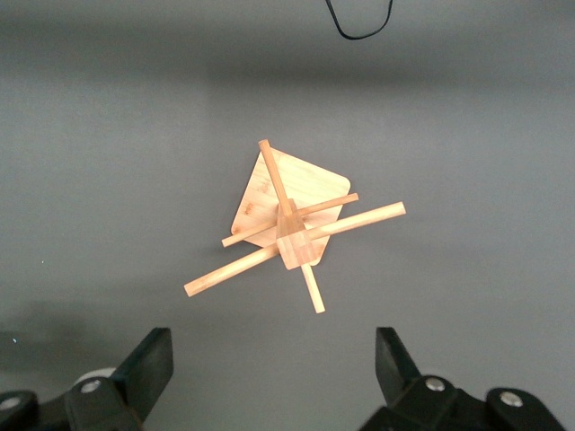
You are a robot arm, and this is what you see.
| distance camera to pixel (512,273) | 24.5 in. |
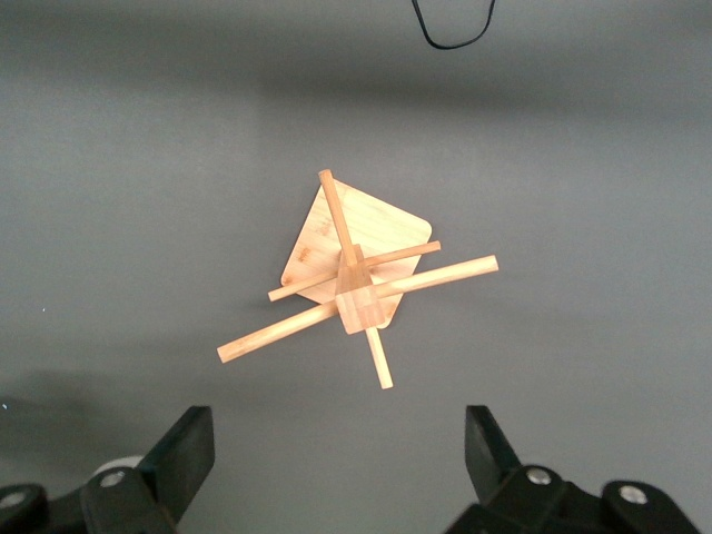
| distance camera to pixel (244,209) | 23.0 in. |
